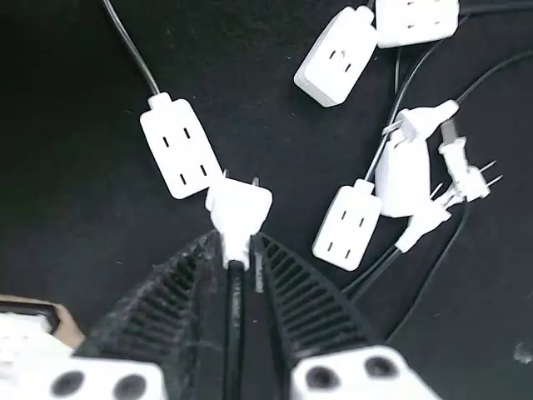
> Looking at the white outlet socket seen at (x=180, y=155), how wide is it, in centimetres?
3.0 cm
> how long the white outlet socket seen at (x=180, y=155) is, in centimetres?
5.6 cm
> The white two-prong plug seen at (x=238, y=207) or the loose plugs seen at (x=425, y=220), which one's closer?
the white two-prong plug
> Along the viewing direction, how far away is the white outlet socket seen at (x=180, y=155), in centimetres?
20.2 cm
